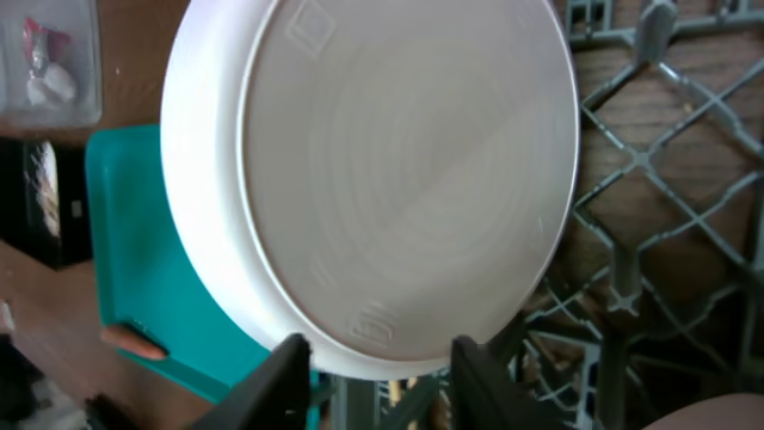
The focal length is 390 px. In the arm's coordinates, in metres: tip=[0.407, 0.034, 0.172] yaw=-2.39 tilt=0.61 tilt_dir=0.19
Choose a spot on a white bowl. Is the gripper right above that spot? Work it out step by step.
White bowl: pixel (370, 117)
Where the gripper would land: (462, 288)
Offset right in the picture ≈ -0.017 m
Offset up in the picture ≈ 0.061 m
Picture right, in the arm's axes = (cos(yaw), sin(yaw)) = (cos(-2.39), sin(-2.39)) = (-0.731, -0.683)
Picture up, in the arm's axes = (-sin(yaw), cos(yaw)) = (0.683, -0.731)
Move = offset right × picture right + offset up × picture up = -0.017 × (-0.731, -0.683) + 0.061 × (0.683, -0.731) = (0.054, -0.033) m
Goal = tip + move = (0.407, 0.034) + (0.054, -0.033) = (0.461, 0.001) m
Length of the move = √(0.054² + (-0.033)²) = 0.063 m
Lined up (within 0.02 m)? 0.063 ≥ 0.02, so no
